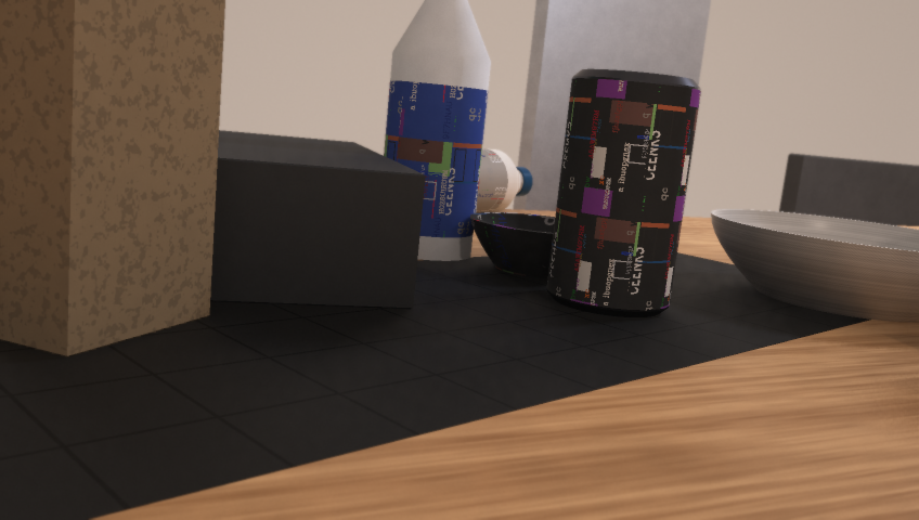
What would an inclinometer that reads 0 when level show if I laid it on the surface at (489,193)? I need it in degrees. 76
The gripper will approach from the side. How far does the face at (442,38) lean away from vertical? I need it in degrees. 27
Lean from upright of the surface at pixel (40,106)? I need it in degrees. 0
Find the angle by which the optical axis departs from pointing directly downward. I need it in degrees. 80
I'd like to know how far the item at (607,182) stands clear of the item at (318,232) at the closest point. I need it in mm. 80
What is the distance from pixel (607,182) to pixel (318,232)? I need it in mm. 144
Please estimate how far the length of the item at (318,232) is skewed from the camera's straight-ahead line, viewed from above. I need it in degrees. 15
